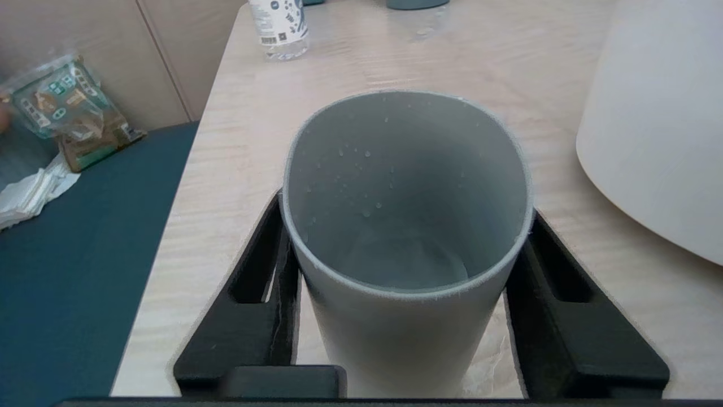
Given pixel [499, 142] and pixel [124, 75], return the one closer to the camera.

pixel [499, 142]

I'm trying to figure out if the cup at [406, 340] or pixel [127, 121] is closer to the camera. Which?

cup at [406, 340]

distance camera pixel [615, 107]
(in metres) Number only.

0.191

How far away does pixel [90, 345] sit from the point where this was shot? (in metres) Number only.

0.513

